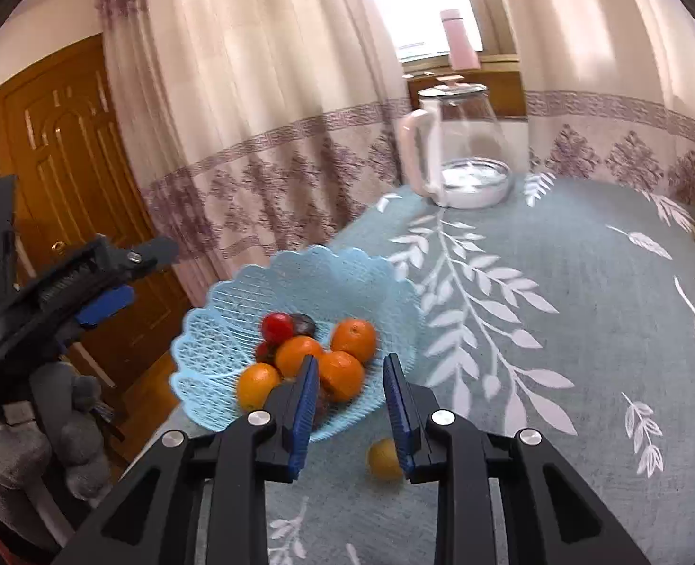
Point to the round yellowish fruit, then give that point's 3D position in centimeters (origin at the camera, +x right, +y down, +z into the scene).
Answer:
(384, 458), at (2.2, 10.6, 15.2)

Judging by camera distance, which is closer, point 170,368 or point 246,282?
point 246,282

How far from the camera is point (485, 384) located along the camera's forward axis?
19.7 cm

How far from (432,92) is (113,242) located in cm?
172.4

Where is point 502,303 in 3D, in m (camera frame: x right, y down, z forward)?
(0.151, 0.020, 0.255)

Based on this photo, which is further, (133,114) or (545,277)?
(133,114)

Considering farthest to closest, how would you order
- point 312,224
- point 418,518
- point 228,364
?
point 312,224, point 228,364, point 418,518

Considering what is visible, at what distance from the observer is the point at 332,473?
0.564ft

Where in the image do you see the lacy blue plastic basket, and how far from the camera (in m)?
(221, 308), 0.286 m

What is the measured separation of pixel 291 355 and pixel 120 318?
1722 mm

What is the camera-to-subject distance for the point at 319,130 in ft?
2.297

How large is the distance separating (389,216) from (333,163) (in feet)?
1.240

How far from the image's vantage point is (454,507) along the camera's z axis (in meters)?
0.043

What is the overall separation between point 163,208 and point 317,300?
1.333m

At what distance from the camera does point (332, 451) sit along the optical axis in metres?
0.187

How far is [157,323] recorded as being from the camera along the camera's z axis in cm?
154.1

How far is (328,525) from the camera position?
141 mm

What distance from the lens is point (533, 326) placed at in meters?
0.222

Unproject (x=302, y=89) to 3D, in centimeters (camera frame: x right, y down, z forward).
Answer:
(-11.8, -49.9, 63.1)
